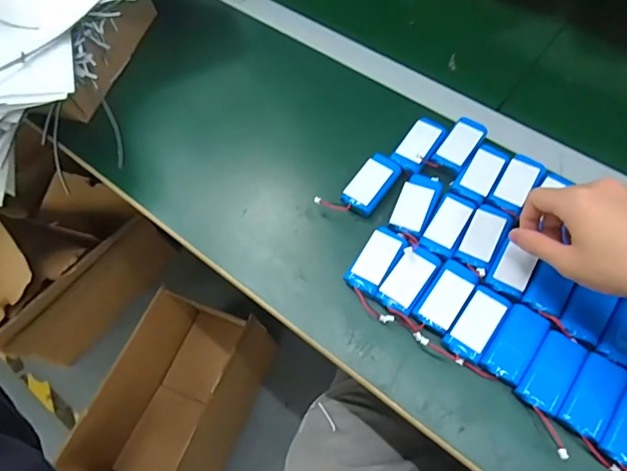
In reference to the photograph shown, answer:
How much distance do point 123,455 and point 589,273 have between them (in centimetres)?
104.5

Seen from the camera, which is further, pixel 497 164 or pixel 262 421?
pixel 262 421

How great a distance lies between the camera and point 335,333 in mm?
426

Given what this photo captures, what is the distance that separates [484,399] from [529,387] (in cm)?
4.0

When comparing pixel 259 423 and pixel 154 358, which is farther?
pixel 259 423

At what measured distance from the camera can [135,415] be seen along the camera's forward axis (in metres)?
0.98

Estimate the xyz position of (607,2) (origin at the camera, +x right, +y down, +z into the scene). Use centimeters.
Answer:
(45.5, -36.0, 65.3)

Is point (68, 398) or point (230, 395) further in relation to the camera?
point (68, 398)

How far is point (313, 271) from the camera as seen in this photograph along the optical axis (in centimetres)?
45.3

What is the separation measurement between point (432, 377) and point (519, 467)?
0.10 metres

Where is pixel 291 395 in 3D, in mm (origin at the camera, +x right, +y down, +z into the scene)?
(-53, 408, 1120)

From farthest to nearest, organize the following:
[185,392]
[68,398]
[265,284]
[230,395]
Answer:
[68,398], [185,392], [230,395], [265,284]

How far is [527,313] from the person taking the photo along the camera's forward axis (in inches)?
15.17

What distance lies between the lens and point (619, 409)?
1.115 ft

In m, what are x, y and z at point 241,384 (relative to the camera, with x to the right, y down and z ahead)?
(-0.157, 0.331, 0.990)

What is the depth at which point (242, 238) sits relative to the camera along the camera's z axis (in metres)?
0.48

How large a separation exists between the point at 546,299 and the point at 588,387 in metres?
0.08

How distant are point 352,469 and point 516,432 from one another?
226 millimetres

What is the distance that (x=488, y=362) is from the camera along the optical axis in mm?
376

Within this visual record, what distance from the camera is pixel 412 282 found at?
41.1cm

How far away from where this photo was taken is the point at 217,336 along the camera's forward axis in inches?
43.41

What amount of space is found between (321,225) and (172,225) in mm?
167

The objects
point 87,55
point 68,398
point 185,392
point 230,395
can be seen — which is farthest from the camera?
point 68,398
